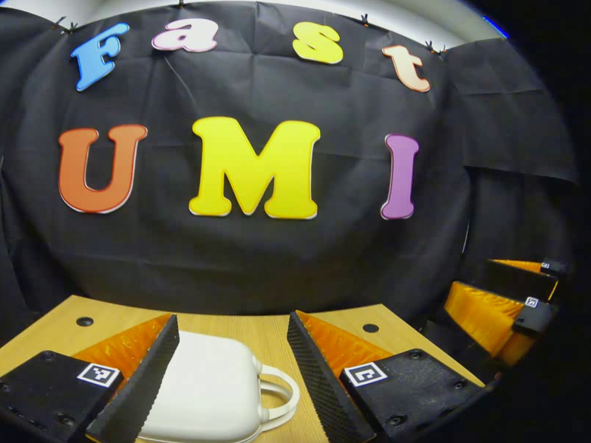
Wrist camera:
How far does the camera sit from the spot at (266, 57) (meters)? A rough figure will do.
0.53 m
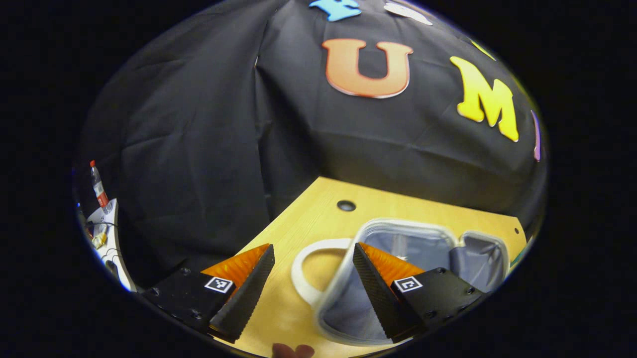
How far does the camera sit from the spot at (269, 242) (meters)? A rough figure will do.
0.25 m
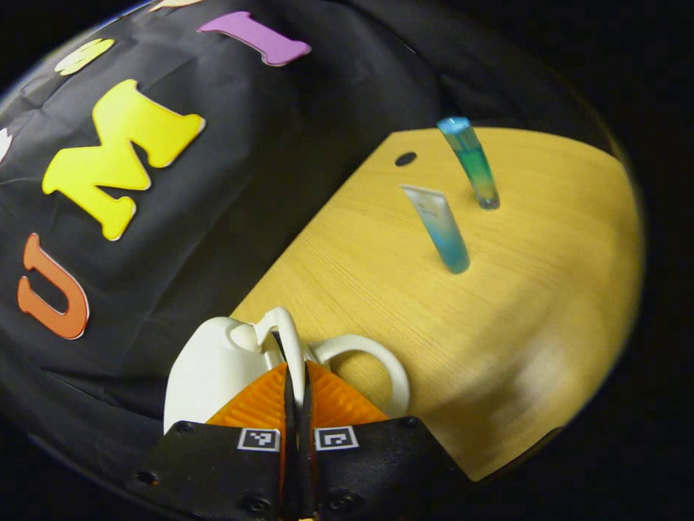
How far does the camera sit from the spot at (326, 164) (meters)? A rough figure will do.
0.50 m
